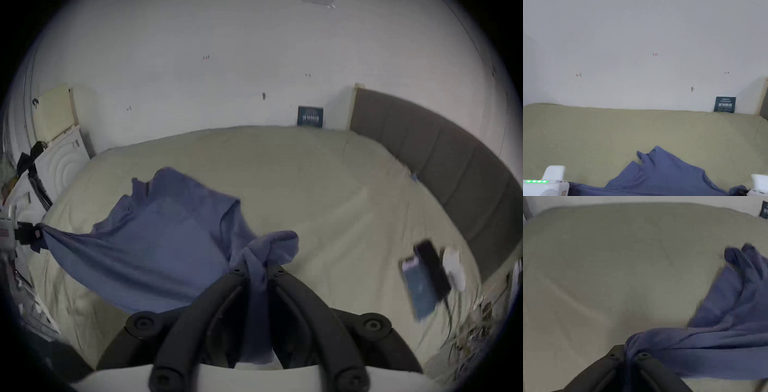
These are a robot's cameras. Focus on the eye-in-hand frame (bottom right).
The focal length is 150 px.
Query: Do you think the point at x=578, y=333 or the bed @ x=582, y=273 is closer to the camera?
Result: the point at x=578, y=333
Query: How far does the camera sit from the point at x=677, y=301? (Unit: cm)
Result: 29.5 cm
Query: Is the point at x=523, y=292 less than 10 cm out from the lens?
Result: no
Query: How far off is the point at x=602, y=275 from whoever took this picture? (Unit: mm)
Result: 338 mm
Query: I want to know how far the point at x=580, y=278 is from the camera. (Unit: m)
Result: 0.330 m
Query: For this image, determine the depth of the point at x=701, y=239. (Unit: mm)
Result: 458 mm
